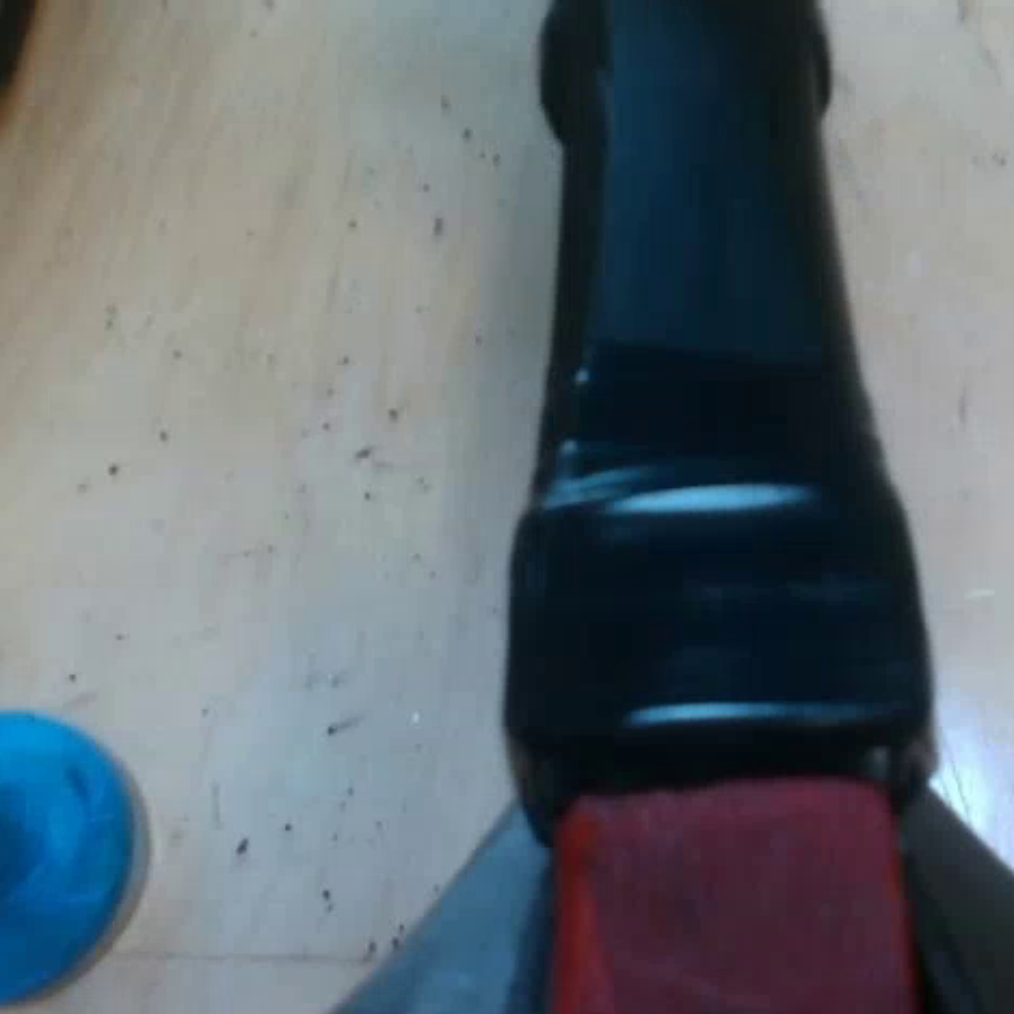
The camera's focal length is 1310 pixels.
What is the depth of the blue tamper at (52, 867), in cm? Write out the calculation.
Actual span ≈ 4.6 cm
Endpoints: (52, 718), (52, 991)
Span in pixels = 991 - 718 = 273 px
Distance from the camera = focal length · actual span / span in pixels = 1310 · 4.6 / 273 = 22.1 cm
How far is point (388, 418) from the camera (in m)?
0.263
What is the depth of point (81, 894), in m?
0.223
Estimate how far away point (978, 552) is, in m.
0.245
